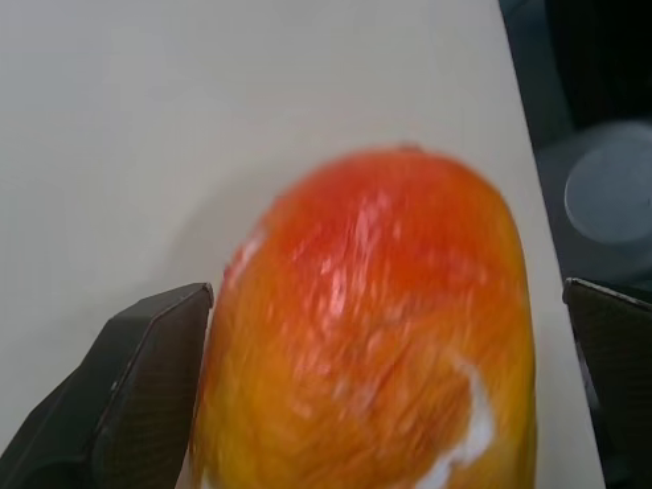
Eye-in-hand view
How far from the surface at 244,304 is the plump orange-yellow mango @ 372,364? ~0.8 in
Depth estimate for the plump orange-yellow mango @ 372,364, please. ~2.7 in
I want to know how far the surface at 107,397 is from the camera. ~2.4 in
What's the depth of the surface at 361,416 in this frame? ~2.6 in
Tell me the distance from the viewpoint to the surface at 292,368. ~2.7 in
